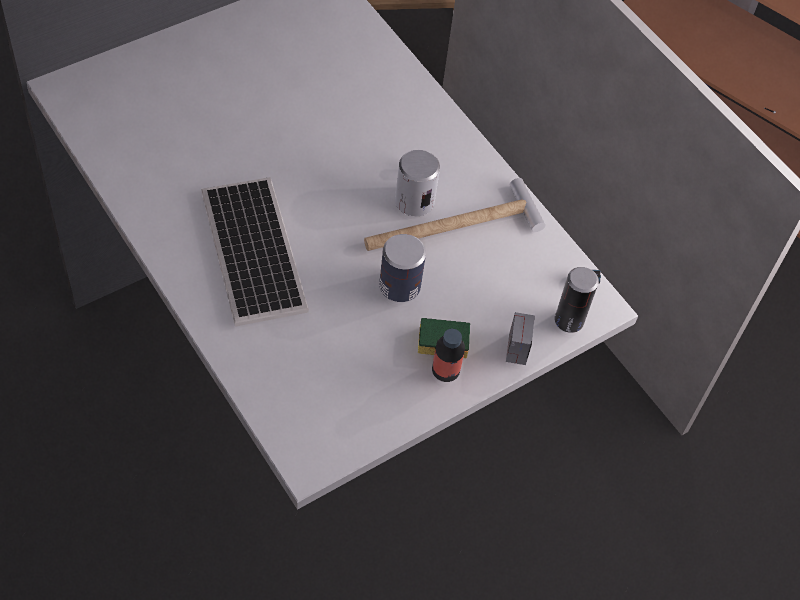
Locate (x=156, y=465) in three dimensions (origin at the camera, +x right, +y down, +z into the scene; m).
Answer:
(-0.553, 0.376, 2.928)

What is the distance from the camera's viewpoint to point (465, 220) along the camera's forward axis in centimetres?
235.3

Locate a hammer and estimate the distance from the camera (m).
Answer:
(471, 218), 2.356 m

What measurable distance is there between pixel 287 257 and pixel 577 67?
2.873 ft

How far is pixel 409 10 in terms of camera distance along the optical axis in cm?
380.2

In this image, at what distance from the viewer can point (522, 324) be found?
2.182 m

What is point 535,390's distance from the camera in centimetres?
311.2

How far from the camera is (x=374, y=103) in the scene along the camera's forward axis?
99.45 inches

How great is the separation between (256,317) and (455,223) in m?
0.409

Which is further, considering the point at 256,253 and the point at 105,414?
the point at 105,414

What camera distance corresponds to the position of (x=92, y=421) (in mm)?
2978

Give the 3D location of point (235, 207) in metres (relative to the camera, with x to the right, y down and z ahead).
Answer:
(-0.298, -0.168, 2.338)

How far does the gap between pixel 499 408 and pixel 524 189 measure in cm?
82.2

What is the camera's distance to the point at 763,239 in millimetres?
2485

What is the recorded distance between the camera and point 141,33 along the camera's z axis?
2.569 m

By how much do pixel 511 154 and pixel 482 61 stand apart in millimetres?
242

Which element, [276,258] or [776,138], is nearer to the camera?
[276,258]

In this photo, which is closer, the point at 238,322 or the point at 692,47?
the point at 238,322
